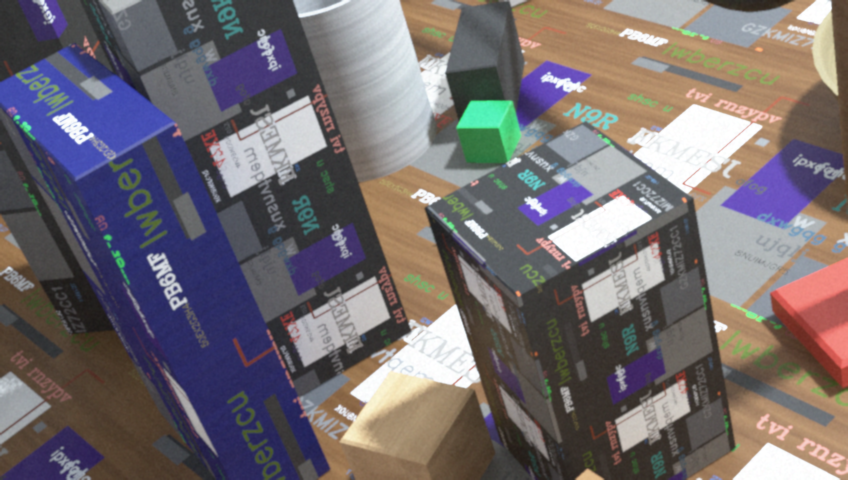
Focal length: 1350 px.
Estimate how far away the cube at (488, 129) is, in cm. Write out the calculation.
Real size: about 3.2 cm
Endpoints: (488, 101), (488, 162)
Size in the image = 162 - 101 = 61 px
Depth = focal length * real size / size in the image = 1350 * 3.2 / 61 = 70.8 cm
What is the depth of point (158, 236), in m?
0.478
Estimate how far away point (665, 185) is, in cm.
45.8
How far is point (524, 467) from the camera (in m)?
0.543
